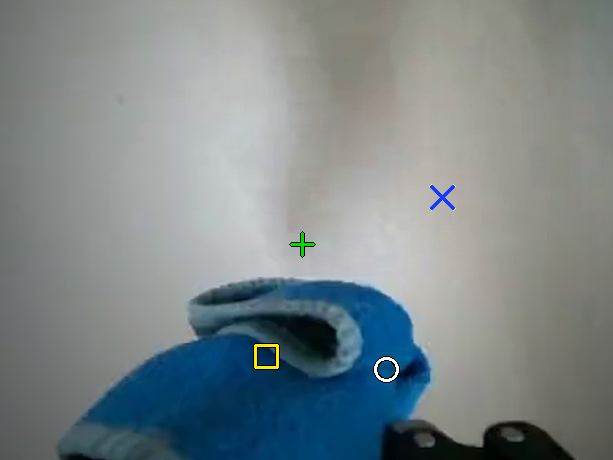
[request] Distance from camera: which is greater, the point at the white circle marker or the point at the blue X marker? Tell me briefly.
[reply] The point at the blue X marker is the more distant one.
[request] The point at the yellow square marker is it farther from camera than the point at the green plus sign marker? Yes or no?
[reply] no
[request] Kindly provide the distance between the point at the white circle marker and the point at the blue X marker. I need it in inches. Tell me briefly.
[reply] They're about 7.2 inches apart.
